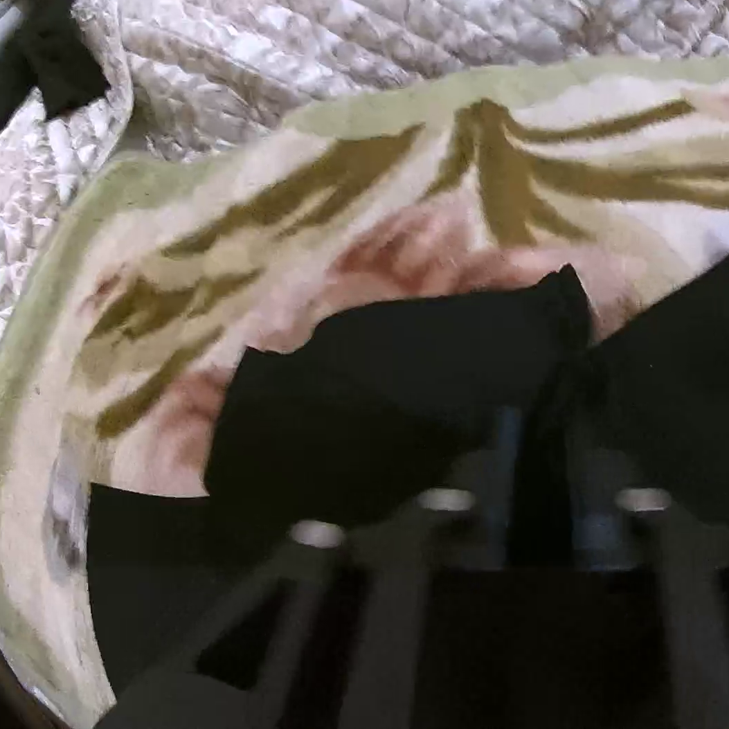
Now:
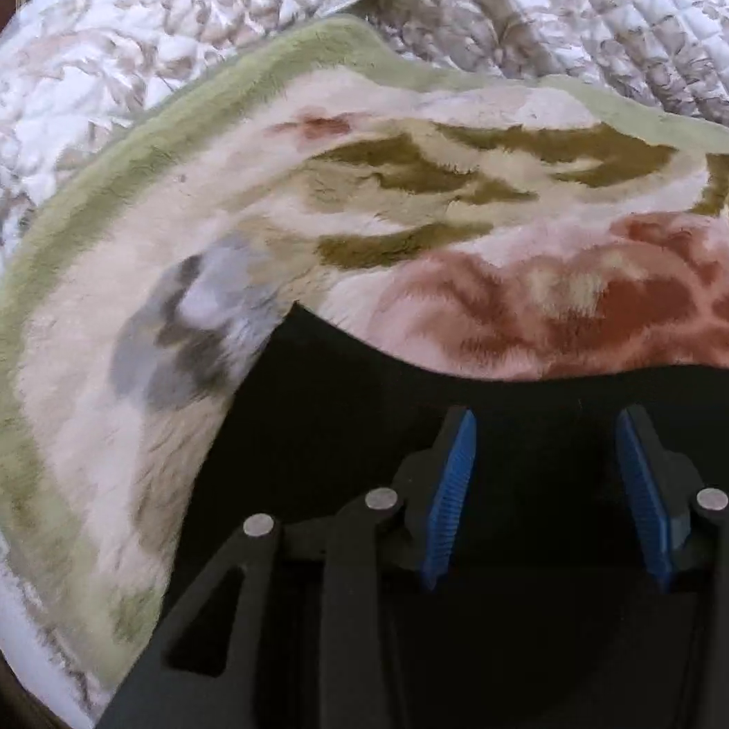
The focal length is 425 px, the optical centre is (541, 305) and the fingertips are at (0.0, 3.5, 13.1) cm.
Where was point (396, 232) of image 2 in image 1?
[146, 380]
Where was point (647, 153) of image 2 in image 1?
[389, 147]
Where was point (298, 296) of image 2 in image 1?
[93, 476]
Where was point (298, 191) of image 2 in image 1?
[80, 378]
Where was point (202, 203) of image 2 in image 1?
[54, 403]
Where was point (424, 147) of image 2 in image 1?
[156, 280]
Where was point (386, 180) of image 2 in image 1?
[134, 332]
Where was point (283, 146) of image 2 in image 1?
[84, 324]
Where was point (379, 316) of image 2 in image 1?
[151, 464]
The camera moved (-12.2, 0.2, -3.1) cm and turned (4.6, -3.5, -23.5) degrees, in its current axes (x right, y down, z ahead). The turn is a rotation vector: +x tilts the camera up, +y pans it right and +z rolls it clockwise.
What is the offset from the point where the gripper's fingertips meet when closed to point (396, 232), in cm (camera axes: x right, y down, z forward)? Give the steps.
Same point in image 1: (146, 380)
Lens distortion: too large to triangulate
Estimated depth ≈ 18.2 cm
Right of the camera ≈ -6.5 cm
Down from the camera ≈ -3.2 cm
Offset = (right, down, depth) − fingertips = (-6.5, -3.2, 18.2) − (0.0, 3.5, 13.1) = (-6.5, -6.7, 5.1) cm
Between the fingers? no
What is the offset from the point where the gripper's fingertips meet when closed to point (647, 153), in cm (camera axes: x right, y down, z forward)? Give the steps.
Same point in image 1: (389, 147)
Lens distortion: too large to triangulate
Estimated depth ≈ 30.2 cm
Right of the camera ≈ 8.1 cm
Down from the camera ≈ -11.5 cm
Offset = (right, down, depth) − fingertips = (8.1, -11.5, 30.2) − (0.0, 3.5, 13.1) = (8.1, -15.0, 17.1) cm
Between the fingers? no
